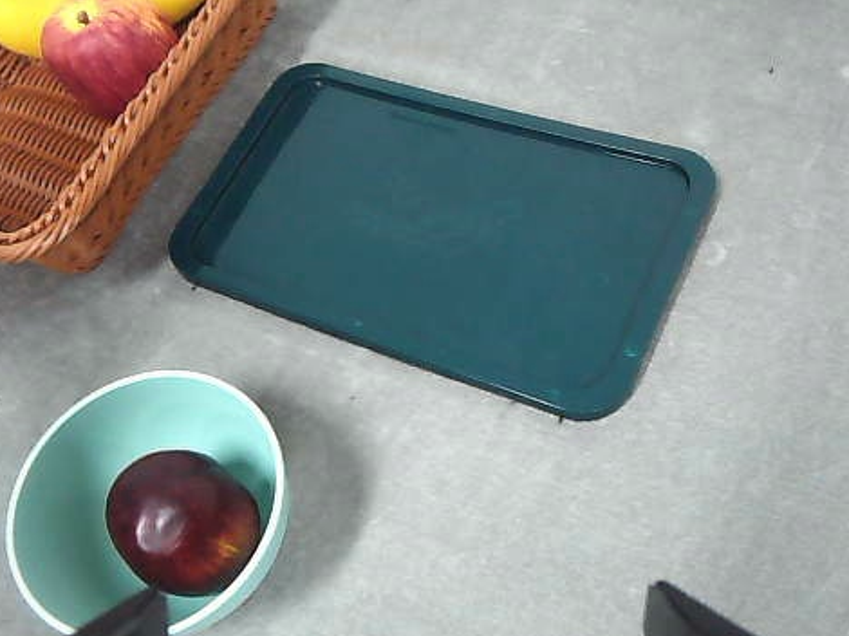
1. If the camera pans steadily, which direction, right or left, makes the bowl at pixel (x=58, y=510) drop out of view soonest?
right
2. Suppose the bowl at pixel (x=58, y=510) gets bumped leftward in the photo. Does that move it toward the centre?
no
